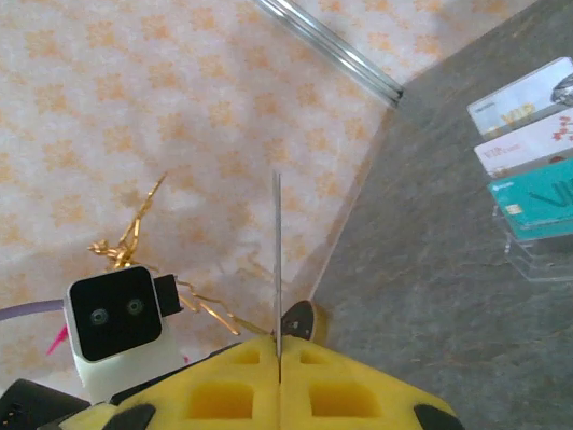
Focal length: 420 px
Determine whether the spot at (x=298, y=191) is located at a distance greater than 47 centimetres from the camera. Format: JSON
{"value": true}
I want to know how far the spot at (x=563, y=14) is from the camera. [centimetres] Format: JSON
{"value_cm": 50.9}
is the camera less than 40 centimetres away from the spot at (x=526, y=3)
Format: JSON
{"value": false}
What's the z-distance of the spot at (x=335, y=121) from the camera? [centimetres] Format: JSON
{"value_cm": 86.5}
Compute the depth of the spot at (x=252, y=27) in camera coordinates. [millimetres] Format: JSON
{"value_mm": 815}
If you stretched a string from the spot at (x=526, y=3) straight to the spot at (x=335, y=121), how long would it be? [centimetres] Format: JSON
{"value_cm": 38.0}
